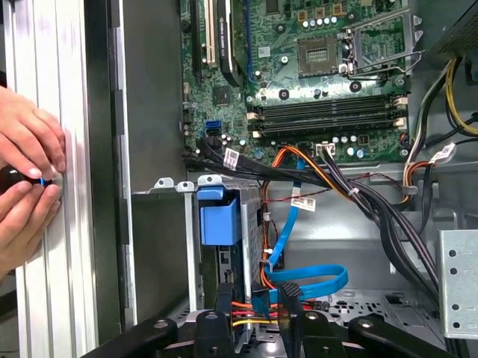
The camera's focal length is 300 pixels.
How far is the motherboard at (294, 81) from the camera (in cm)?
32.9
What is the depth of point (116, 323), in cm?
20.1
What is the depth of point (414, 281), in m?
0.202
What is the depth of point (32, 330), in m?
0.436
